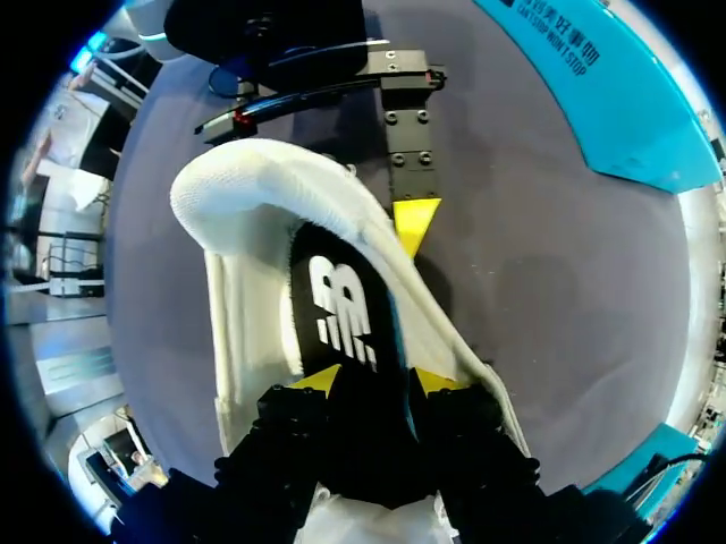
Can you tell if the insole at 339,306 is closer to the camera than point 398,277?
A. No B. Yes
A.
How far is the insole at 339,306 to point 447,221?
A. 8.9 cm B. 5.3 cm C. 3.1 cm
A.
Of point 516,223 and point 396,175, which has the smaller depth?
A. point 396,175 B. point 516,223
A.
